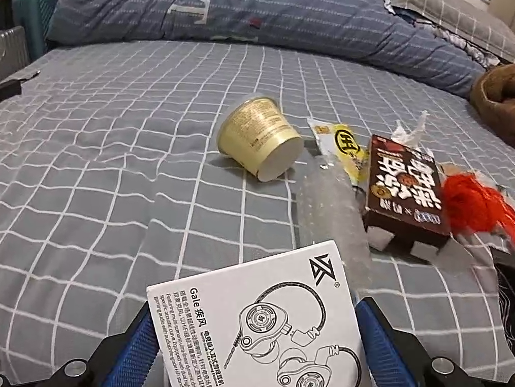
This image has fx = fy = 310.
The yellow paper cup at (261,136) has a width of 7.0 centimeters.
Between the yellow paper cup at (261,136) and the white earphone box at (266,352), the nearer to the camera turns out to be the white earphone box.
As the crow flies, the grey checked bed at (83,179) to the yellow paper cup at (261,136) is 19.9 centimeters.
